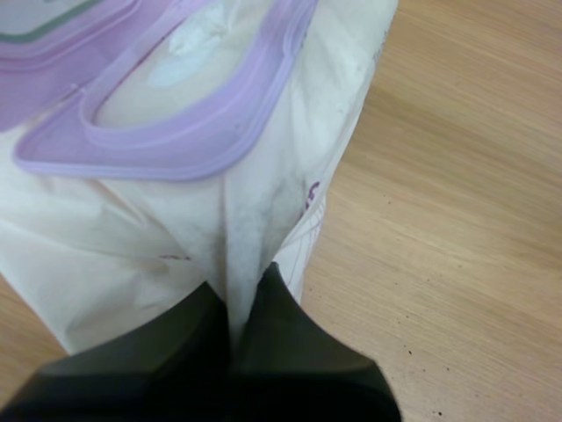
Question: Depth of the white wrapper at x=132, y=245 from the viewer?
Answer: It's roughly 143 millimeters from the lens.

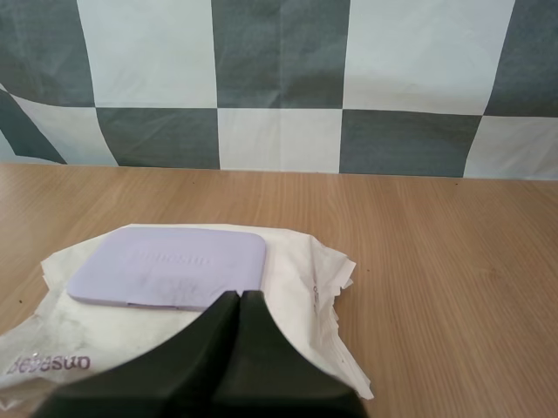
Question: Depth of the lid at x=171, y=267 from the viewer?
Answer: It's roughly 197 millimeters from the lens.

